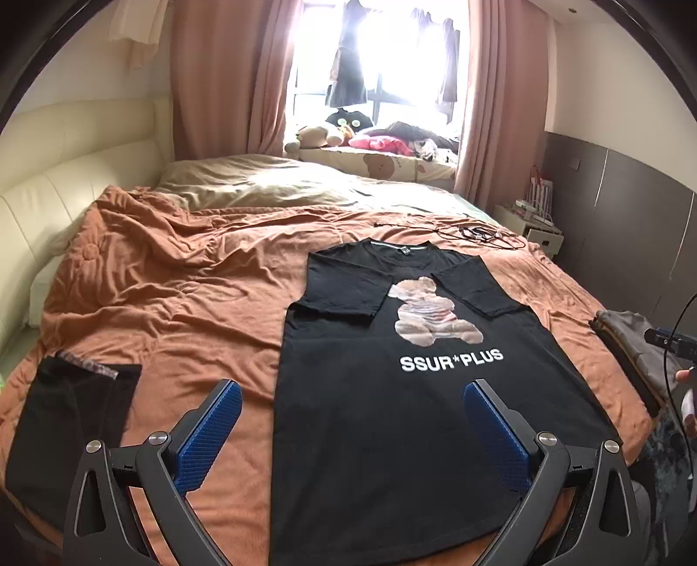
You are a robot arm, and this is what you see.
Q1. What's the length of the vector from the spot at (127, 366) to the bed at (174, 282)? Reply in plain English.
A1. Straight-line distance, the spot at (127, 366) to the bed at (174, 282): 28.0 cm.

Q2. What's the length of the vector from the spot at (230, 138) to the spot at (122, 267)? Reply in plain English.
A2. Straight-line distance, the spot at (230, 138) to the spot at (122, 267): 115.3 cm.

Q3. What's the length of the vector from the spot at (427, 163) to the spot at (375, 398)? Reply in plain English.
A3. Straight-line distance, the spot at (427, 163) to the spot at (375, 398): 166.0 cm.

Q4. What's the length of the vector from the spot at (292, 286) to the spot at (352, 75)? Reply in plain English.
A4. Straight-line distance, the spot at (292, 286) to the spot at (352, 75): 160.9 cm.

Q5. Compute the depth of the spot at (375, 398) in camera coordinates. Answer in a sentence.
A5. Seen from the camera, the spot at (375, 398) lies at a depth of 34.8 cm.

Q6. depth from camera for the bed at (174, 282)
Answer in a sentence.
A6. Measured from the camera, the bed at (174, 282) is 54.1 cm away.

